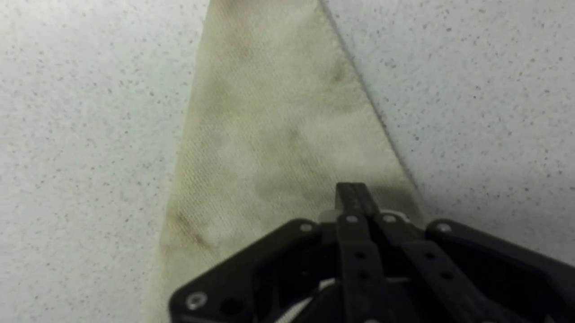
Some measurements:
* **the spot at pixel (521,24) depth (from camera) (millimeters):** 185
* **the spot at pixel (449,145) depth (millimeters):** 202
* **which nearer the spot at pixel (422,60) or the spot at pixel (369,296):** spot at pixel (369,296)
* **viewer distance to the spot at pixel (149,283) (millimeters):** 231
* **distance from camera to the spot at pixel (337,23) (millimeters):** 191
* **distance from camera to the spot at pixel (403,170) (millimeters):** 206
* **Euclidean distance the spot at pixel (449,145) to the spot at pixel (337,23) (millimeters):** 100
